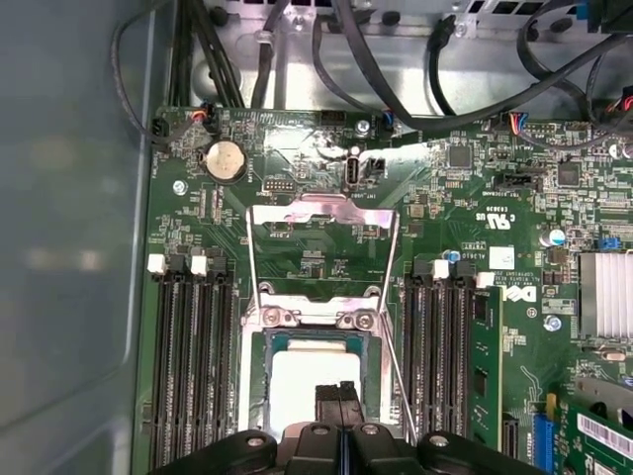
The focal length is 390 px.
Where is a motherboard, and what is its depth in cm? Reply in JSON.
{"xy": [315, 237], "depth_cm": 20.3}
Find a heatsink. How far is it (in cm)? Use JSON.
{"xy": [605, 272], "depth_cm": 19.2}
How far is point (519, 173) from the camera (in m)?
0.20
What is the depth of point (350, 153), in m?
0.20
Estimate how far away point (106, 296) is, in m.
0.17
